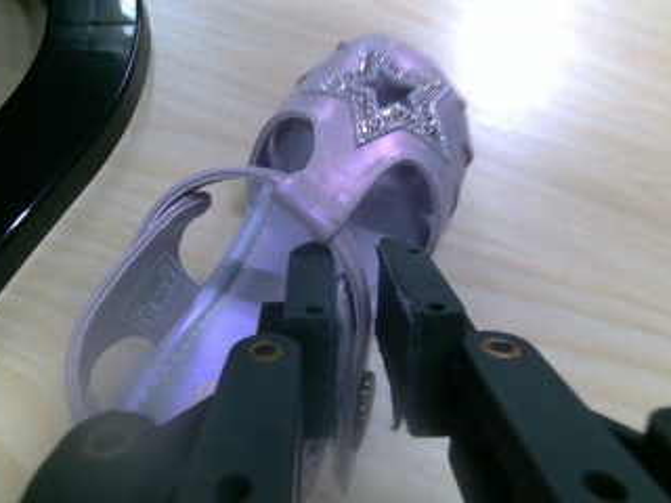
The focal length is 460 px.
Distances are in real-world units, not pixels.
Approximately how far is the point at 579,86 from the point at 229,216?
178 mm

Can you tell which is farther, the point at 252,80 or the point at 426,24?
the point at 426,24

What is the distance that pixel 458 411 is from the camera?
7.6 centimetres

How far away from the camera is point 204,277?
0.153 m

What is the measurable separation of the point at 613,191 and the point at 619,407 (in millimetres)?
91

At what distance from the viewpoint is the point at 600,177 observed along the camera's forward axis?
0.654 ft

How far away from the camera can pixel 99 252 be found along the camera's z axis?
6.03 inches

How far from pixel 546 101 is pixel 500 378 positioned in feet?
0.618

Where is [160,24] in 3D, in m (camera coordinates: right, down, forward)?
(-0.081, -0.105, 0.205)

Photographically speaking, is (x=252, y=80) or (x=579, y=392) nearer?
(x=579, y=392)

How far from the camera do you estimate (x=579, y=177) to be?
19.8 centimetres

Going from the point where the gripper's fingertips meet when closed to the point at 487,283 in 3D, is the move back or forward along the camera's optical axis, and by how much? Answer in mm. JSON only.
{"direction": "forward", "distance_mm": 56}

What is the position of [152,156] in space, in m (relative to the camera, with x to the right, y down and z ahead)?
(-0.071, -0.037, 0.173)

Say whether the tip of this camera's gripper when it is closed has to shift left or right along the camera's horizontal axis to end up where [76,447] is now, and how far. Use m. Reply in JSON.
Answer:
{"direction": "left", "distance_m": 0.036}

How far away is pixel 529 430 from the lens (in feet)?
0.181

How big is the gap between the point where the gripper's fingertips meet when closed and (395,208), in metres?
0.024

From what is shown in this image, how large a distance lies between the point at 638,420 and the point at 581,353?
0.026 metres

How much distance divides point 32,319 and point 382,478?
0.120 m

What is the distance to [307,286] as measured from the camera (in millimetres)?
83

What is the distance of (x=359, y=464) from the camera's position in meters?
0.135

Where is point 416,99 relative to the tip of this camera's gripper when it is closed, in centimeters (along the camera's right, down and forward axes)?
(1.8, -4.7, 0.9)

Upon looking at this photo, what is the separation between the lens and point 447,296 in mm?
81

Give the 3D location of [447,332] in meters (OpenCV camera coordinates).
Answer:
(0.018, 0.013, 0.076)

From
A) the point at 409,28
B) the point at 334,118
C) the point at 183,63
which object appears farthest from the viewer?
the point at 409,28

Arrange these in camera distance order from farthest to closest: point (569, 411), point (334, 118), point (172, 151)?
point (172, 151) → point (334, 118) → point (569, 411)

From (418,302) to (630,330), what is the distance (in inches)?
5.14

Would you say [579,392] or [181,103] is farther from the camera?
[181,103]
